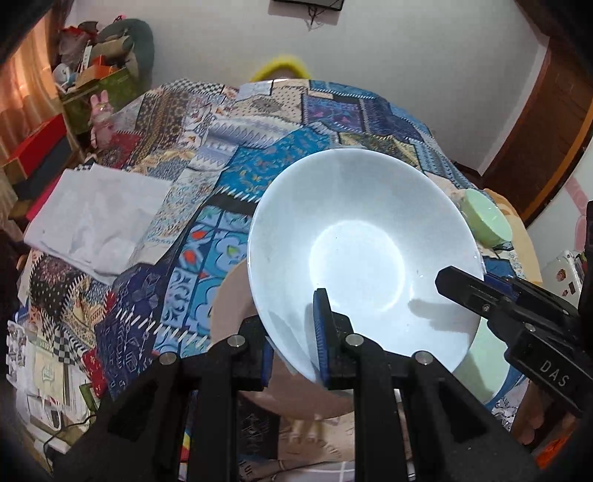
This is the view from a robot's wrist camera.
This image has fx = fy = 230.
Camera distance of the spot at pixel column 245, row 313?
Around 16.0 cm.
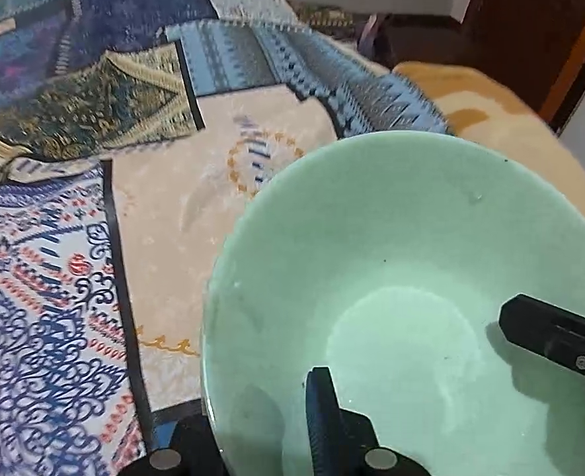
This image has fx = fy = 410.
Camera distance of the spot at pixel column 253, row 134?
Around 27.6 cm.
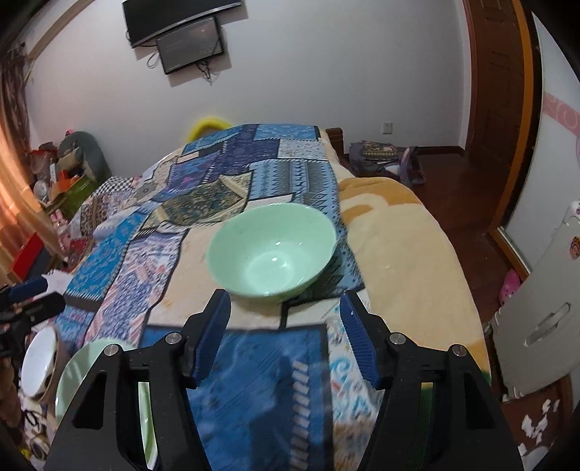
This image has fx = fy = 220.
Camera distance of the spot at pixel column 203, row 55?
Around 90.2 cm.
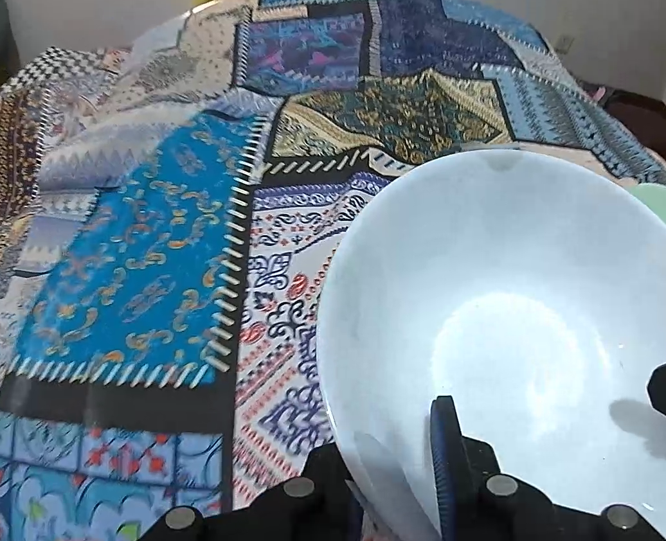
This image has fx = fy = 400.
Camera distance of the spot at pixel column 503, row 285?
Around 14.3 cm.
